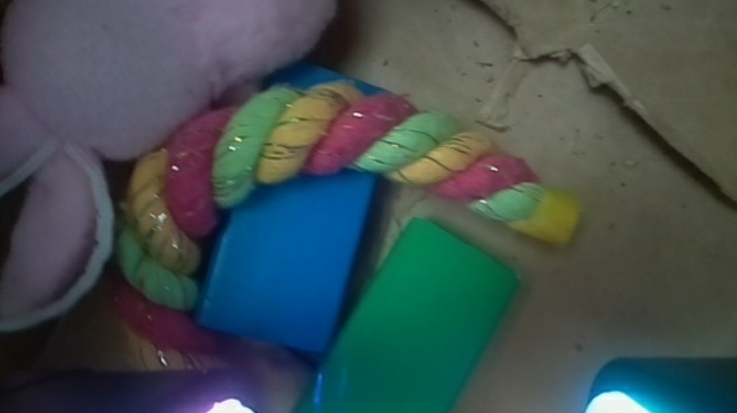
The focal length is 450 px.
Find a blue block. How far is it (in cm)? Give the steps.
Location: (275, 284)
Edge pixels: (221, 232), (352, 268)
Size in pixels = sqrt((352 - 221)^2 + (268 - 232)^2) = 136 px
Real size ≈ 3.2 cm
Depth = focal length * real size / size in pixels = 450 * 3.2 / 136 = 10.6 cm
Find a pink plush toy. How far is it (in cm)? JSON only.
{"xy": [144, 20], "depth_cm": 7.8}
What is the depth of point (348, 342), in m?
0.105
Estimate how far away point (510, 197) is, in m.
0.107
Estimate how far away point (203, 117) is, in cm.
9.1
